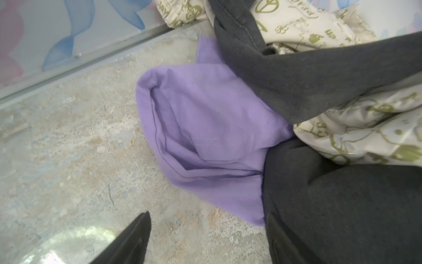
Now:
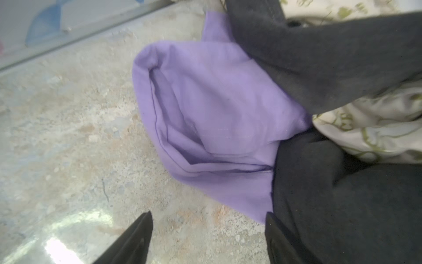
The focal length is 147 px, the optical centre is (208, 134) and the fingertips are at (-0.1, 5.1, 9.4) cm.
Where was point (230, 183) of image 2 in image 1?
[223, 187]
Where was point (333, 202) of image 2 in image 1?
[308, 199]
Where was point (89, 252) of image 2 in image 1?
[95, 251]
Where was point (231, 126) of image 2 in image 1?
[222, 136]
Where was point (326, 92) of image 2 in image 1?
[299, 106]
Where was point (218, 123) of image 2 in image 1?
[210, 133]
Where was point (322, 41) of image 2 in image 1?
[290, 66]
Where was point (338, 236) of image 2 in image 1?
[315, 229]
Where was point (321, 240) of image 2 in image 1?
[303, 234]
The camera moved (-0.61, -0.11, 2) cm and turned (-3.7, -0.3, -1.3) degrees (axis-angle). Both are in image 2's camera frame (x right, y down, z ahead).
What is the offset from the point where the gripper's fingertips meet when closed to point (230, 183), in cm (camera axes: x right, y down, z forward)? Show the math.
In image 1: (223, 187)
Lens distortion: small
Corrected for the turn = (223, 187) rotated by (3.7, 0.3, 1.3) degrees = (222, 177)
Disparity in x = 222 − 230 = -8 px, too small to triangulate
Depth ≈ 15.4 cm
Right of the camera ≈ 2.4 cm
Down from the camera ≈ 4.7 cm
Offset = (right, down, depth) − fingertips = (2.4, 4.7, 15.4) − (-0.1, 5.1, 9.4) = (2.5, -0.4, 6.0) cm
Between the fingers? no
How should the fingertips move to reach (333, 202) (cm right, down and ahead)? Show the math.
In image 1: (308, 199)
Lens distortion: small
Corrected for the turn = (308, 199) rotated by (3.7, 0.3, 1.3) degrees = (305, 190)
Disparity in x = 305 − 333 = -28 px
Pixels from centre = 305 − 208 = 97 px
Depth = (focal length × move right − pixels from centre × move ahead) / disparity = (147 × (-0.61) − 97 × 2) / (-28) = (-89.67 − 194) / (-28) = -283.67 / (-28) = 10.1 cm
Right of the camera ≈ 8.6 cm
Down from the camera ≈ 4.3 cm
Offset = (right, down, depth) − fingertips = (8.6, 4.3, 10.1) − (-0.1, 5.1, 9.4) = (8.7, -0.8, 0.7) cm
Between the fingers? no
